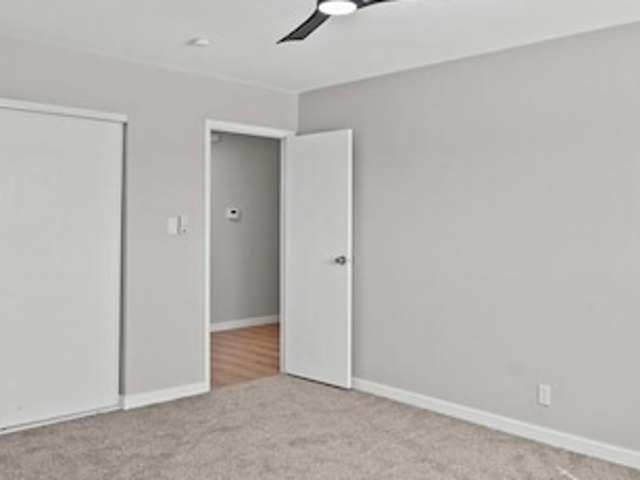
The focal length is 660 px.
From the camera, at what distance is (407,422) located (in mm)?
4285

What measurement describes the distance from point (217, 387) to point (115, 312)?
1041 mm

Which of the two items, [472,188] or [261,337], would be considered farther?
[261,337]

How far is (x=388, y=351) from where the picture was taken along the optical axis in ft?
16.0

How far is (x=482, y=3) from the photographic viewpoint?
324 centimetres

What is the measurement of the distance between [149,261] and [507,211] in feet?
8.28

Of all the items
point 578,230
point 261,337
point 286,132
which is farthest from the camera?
point 261,337

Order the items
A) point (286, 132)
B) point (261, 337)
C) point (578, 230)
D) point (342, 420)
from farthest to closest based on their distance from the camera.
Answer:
point (261, 337) → point (286, 132) → point (342, 420) → point (578, 230)

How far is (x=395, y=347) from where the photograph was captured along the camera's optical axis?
15.9 feet

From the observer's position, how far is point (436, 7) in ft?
10.9

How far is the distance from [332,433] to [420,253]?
1.36 m

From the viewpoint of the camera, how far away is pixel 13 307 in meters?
4.30

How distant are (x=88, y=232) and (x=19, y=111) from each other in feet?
2.82

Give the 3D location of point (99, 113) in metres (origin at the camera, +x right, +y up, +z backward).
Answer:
(-1.44, 0.84, -4.56)

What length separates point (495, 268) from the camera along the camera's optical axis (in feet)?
13.6

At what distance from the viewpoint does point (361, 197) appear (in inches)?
200

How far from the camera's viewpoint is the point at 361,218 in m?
5.09

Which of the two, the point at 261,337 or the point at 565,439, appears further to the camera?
the point at 261,337

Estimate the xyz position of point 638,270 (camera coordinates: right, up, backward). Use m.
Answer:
(1.73, -0.16, -3.43)

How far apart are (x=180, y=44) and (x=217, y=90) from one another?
91 centimetres

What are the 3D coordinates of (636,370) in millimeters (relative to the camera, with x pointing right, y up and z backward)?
(1724, -708, -3451)

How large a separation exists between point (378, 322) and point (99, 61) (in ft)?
8.73

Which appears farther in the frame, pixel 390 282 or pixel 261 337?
pixel 261 337
